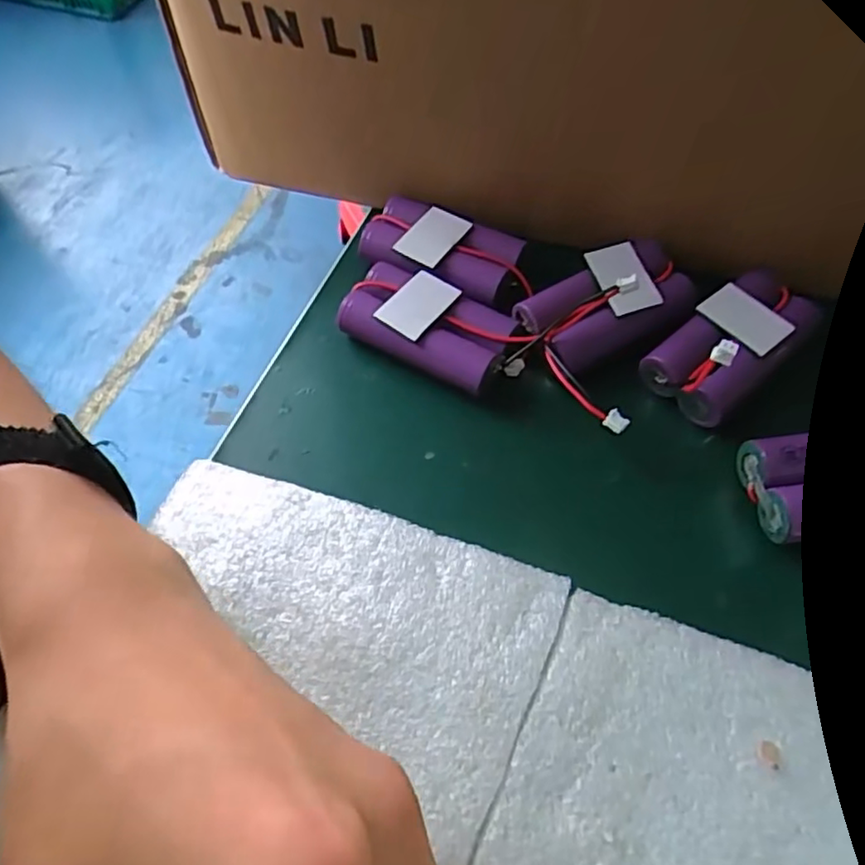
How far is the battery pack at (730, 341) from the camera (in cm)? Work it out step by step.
Edges: (683, 414), (805, 297)
Actual span ≈ 6.3 cm
Apparent span = √((805 - 683)² + (414 - 297)²) = 169 px
Focal length ≈ 650 px
Depth = focal length × actual span / apparent span = 650 × 6.3 / 169 = 24.2 cm
